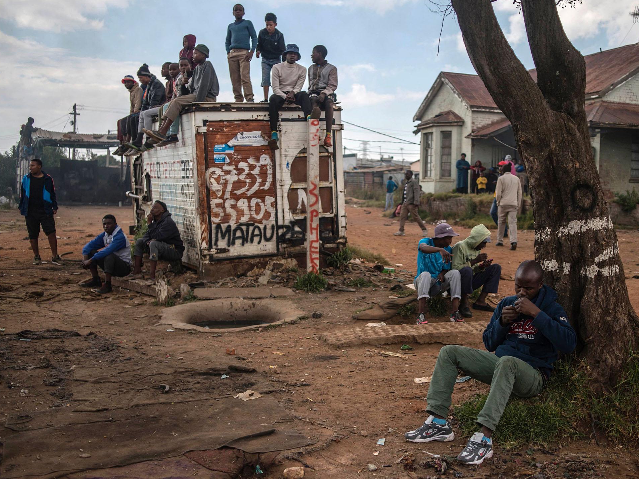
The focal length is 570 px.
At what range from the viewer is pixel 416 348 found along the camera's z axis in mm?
5831

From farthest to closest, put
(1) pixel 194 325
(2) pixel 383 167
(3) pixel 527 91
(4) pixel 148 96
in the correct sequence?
(2) pixel 383 167 → (4) pixel 148 96 → (1) pixel 194 325 → (3) pixel 527 91

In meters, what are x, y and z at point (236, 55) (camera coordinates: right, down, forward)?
(-1.50, -3.33, 10.24)

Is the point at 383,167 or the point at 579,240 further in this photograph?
the point at 383,167

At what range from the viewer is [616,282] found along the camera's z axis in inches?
147

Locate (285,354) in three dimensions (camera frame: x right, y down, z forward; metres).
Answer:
(-0.34, 1.16, 5.69)

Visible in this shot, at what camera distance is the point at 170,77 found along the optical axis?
39.0 feet

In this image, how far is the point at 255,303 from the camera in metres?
7.91

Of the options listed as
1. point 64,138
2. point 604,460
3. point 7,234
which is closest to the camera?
point 604,460

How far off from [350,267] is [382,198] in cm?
2489

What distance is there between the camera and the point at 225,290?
27.7 feet

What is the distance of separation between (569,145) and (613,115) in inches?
656

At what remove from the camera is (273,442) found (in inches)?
137

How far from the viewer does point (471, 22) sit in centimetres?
407

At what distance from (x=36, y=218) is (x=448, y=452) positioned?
9597 mm

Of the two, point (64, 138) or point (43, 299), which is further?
point (64, 138)

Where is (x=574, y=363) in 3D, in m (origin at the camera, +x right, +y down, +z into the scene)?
(1.69, 0.82, 3.72)

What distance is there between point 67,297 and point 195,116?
10.9 feet

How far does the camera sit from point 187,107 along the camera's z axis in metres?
9.07

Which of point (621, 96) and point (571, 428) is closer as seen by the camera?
point (571, 428)

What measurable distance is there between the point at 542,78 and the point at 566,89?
0.19 meters

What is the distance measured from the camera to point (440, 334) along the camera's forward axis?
591cm

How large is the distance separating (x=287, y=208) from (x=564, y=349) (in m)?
6.51
